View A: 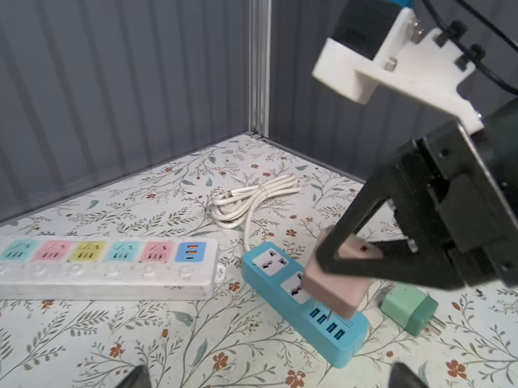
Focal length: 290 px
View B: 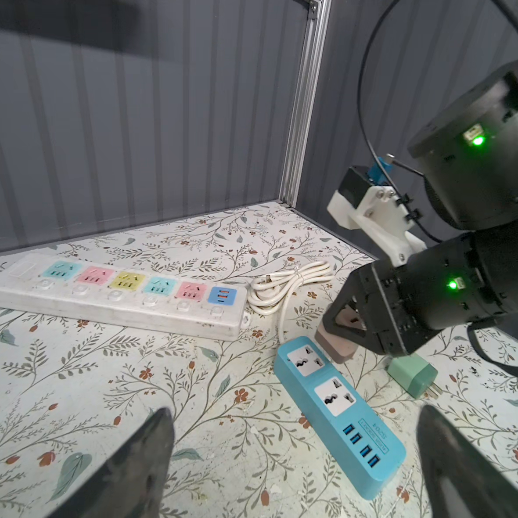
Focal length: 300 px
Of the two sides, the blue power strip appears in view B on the right.
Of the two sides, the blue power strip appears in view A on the right.
